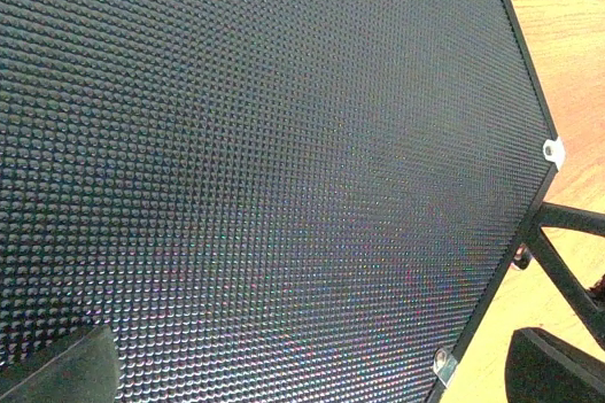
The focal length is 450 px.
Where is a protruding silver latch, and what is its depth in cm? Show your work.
Location: (444, 363)
Edge pixels: (438, 379), (449, 351)
Size in pixels = √((449 − 438)² + (379 − 351)²) = 30 px
Physical size ≈ 1.3 cm
Distance = focal length × physical size ÷ size in pixels = 450 × 1.3 ÷ 30 = 19.5 cm
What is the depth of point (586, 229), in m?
0.222
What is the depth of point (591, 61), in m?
0.411
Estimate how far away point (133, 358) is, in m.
0.110
